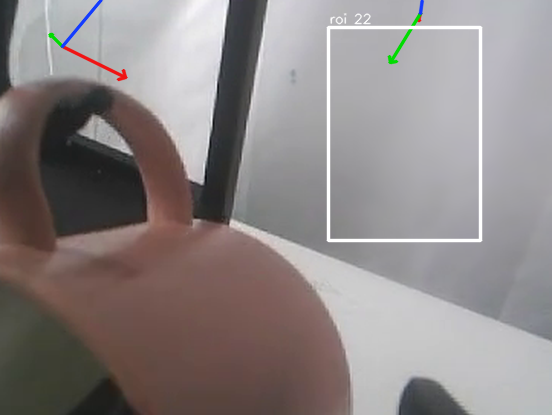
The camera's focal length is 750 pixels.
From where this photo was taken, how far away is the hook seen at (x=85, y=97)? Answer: 5.2 inches
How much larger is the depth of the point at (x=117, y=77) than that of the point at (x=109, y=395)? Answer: 23.3 inches
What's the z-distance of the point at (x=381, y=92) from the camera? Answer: 22.9 inches
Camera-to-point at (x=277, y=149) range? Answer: 25.2 inches
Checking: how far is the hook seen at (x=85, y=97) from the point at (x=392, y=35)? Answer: 17.9 inches
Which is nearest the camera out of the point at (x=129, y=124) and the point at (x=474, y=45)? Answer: the point at (x=129, y=124)
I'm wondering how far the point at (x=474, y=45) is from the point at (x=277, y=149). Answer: 7.3 inches
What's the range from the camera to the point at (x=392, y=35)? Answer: 21.9 inches
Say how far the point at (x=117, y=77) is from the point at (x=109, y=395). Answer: 24.4 inches
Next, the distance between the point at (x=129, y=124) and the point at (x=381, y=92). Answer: 18.3 inches
